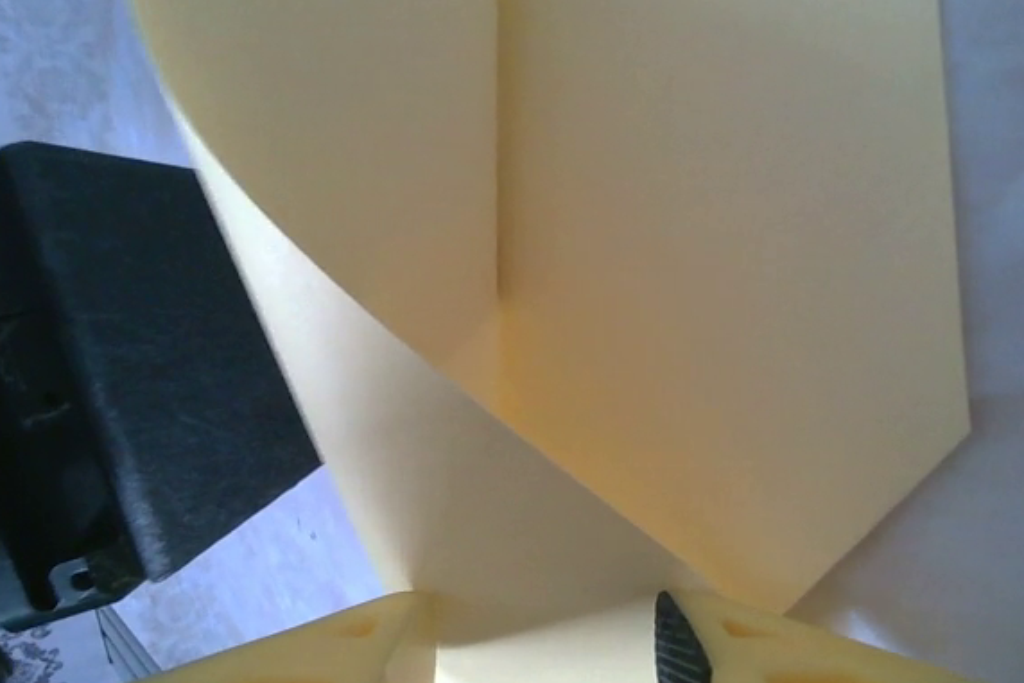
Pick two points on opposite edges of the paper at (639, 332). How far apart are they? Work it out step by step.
True size: about 8.6 cm
Opposite edges: (280, 357), (956, 311)
Size in pixels = sqrt((956 - 280)^2 + (357 - 311)^2) = 678 px
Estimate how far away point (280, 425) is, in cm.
10.3
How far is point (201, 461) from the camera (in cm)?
9.7
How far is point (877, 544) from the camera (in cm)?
9.0
